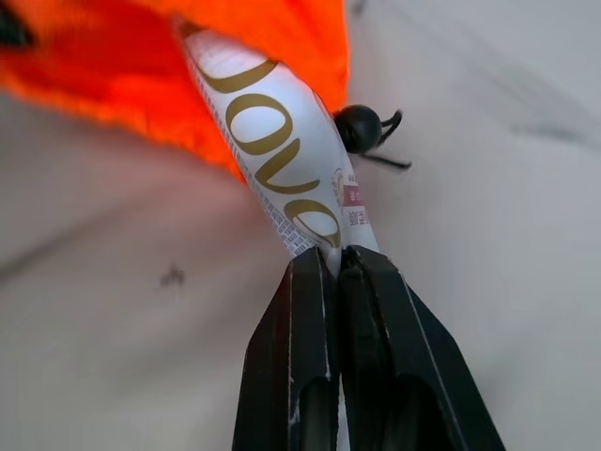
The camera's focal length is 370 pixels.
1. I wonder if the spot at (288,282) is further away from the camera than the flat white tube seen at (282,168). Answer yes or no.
No
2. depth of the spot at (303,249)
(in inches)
3.9 in
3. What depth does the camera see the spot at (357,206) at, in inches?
4.2 in
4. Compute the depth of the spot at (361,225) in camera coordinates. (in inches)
4.1 in
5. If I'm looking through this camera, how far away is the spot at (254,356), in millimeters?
63 mm
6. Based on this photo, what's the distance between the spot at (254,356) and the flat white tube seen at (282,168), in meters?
0.056 m
